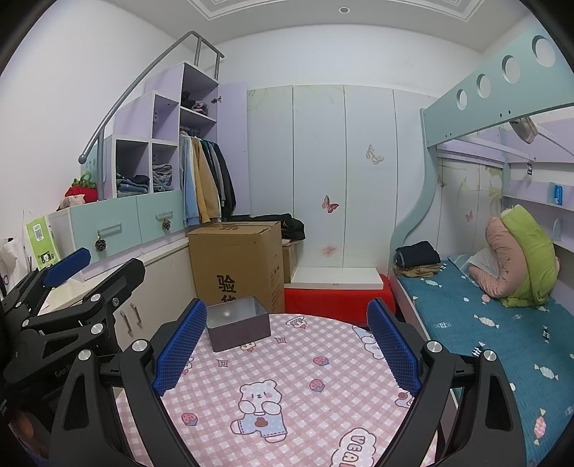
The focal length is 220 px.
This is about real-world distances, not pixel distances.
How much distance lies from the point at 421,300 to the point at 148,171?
64.48 inches

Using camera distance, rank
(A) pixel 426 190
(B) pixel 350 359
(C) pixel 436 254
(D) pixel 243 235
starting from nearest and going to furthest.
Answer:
(B) pixel 350 359
(D) pixel 243 235
(C) pixel 436 254
(A) pixel 426 190

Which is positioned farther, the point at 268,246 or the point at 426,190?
the point at 426,190

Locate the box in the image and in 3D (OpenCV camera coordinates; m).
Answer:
(239, 328), at (-0.106, 0.189, 0.447)

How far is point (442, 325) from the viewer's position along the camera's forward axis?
2.661ft

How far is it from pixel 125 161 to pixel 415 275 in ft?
6.445

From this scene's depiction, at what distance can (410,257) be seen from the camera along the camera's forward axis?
4.473 feet

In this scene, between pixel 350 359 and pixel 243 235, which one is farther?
pixel 243 235

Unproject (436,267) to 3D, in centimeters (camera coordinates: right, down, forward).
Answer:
(105.8, 18.9, 131.8)

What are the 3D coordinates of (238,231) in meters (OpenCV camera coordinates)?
(-0.245, -0.044, 1.077)

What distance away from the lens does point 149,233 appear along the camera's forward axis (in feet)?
3.172

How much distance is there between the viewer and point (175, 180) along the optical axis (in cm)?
119.5

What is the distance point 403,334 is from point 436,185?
1.810m

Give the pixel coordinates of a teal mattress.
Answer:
(502, 323)

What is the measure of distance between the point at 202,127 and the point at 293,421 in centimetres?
192.2

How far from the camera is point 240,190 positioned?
5.462 feet

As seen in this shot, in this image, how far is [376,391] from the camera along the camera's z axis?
0.303 m

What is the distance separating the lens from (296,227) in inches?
59.98

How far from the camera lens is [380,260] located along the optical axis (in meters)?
1.664
